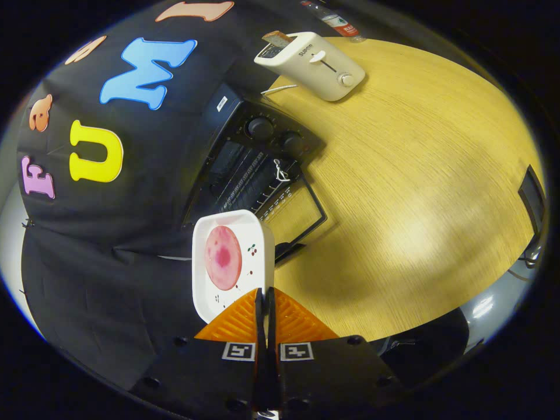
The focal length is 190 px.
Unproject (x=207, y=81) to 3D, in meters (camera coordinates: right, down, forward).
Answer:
(-0.230, -0.496, 0.442)

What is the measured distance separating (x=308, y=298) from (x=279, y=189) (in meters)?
0.230

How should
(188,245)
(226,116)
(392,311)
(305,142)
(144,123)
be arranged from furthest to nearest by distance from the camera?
(188,245), (144,123), (305,142), (226,116), (392,311)

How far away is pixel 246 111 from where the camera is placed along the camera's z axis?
221 millimetres

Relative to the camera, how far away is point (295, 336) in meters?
0.077

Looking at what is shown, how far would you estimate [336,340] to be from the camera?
0.204 ft

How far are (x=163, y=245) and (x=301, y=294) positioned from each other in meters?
0.783

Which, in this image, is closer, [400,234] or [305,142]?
[400,234]

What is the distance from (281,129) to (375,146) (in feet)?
0.514

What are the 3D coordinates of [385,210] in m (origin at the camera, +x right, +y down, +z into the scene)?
(0.146, 0.000, 0.231)

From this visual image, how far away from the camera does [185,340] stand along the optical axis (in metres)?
0.057

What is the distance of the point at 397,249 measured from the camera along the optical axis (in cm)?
19.9

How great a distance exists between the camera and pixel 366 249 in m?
0.238

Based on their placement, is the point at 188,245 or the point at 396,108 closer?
the point at 396,108

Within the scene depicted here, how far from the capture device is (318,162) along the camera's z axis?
1.175 ft

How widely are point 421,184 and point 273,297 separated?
0.756ft

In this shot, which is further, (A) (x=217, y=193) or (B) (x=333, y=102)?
(A) (x=217, y=193)

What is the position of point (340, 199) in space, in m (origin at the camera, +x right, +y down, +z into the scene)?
(0.100, -0.020, 0.300)

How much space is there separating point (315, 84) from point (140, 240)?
0.978 meters

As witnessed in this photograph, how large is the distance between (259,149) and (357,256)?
0.234 metres

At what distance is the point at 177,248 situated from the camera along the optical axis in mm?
818

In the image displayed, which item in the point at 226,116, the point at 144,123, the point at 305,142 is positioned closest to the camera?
the point at 226,116

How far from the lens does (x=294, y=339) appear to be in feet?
0.241
